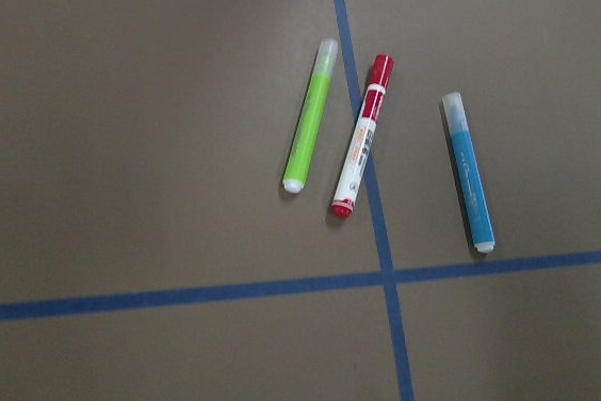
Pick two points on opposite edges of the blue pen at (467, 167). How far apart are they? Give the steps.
True size ≈ 13.3 cm
Endpoints: (451, 93), (486, 253)
Size in the image = √((486 - 451)² + (253 - 93)²) = 164 px
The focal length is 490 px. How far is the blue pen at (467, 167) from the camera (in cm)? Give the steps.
Distance = focal length × true size / size in the image = 490 × 13.3 / 164 = 39.7 cm
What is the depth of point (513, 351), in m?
0.361
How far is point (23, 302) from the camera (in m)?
0.294
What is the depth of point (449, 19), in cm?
45.7
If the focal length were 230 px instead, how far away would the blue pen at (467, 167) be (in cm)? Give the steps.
Distance = focal length × true size / size in the image = 230 × 13.3 / 164 = 18.7 cm
